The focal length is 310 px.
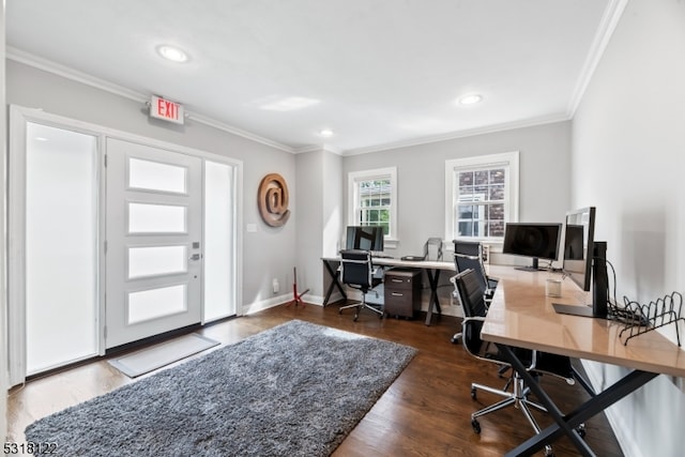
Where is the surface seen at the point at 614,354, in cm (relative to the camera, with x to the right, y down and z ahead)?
(106, 49, 121)

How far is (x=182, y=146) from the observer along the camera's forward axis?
11.4 feet

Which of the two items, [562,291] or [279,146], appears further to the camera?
[279,146]

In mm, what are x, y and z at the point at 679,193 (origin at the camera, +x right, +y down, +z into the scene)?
(1408, -148, 1303)

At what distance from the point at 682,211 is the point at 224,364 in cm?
308

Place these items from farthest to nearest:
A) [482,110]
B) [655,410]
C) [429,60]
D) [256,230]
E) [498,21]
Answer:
[256,230] > [482,110] > [429,60] > [498,21] > [655,410]

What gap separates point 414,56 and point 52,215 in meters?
3.22

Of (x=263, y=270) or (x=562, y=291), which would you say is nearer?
(x=562, y=291)

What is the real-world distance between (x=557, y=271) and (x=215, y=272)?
3.89 meters

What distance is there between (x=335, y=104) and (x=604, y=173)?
7.87 ft

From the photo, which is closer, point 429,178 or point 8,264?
point 8,264

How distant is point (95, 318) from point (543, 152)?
16.4 feet

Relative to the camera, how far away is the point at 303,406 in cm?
213

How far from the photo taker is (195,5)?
1.89m

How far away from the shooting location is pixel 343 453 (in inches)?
69.2

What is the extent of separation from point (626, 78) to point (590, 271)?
46.8 inches

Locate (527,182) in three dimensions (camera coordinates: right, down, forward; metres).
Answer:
(2.23, -0.56, 3.76)

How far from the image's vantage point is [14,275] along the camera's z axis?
91.8 inches

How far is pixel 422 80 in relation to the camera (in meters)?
2.78

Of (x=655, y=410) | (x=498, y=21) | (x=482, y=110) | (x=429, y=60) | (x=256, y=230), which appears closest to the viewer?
(x=655, y=410)

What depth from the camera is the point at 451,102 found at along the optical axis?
10.6 feet

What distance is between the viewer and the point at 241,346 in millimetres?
3088

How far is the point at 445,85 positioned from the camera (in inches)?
112
